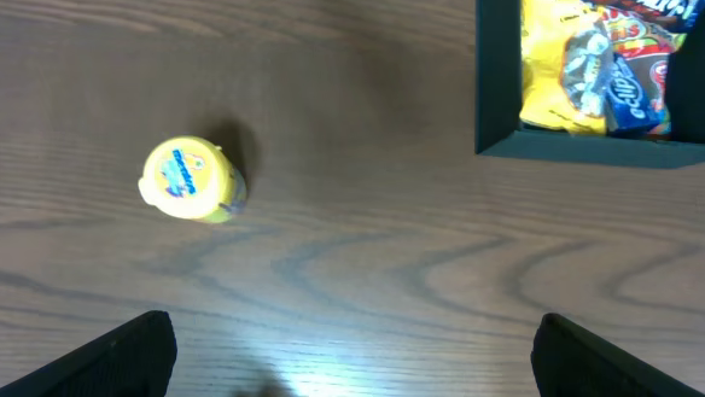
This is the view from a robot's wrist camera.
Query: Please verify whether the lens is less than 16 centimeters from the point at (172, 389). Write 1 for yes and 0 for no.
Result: 0
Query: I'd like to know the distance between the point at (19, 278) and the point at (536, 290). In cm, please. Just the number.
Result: 45
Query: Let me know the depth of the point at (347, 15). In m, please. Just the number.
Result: 0.38
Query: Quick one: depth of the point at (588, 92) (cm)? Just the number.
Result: 31
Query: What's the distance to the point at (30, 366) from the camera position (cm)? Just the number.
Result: 32
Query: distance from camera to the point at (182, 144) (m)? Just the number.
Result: 0.26
